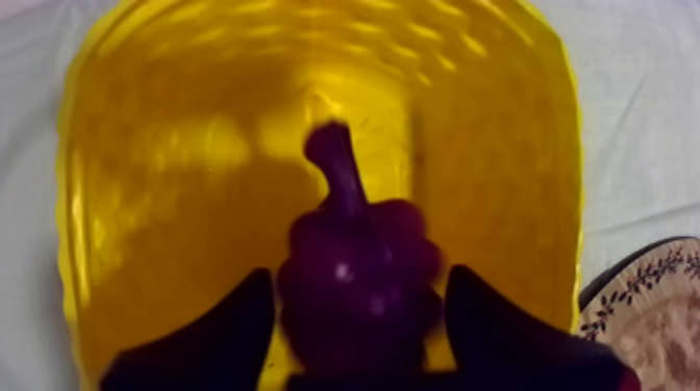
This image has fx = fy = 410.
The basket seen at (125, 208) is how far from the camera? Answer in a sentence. The basket seen at (125, 208) has a depth from the camera of 15 cm.
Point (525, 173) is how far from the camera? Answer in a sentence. Point (525, 173) has a depth from the camera of 16 cm.
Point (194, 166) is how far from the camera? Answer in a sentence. Point (194, 166) has a depth from the camera of 22 cm.
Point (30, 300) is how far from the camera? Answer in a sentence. Point (30, 300) has a depth from the camera of 22 cm.
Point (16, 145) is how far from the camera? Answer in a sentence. Point (16, 145) has a depth from the camera of 22 cm.
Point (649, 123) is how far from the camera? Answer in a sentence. Point (649, 123) has a depth from the camera of 26 cm.
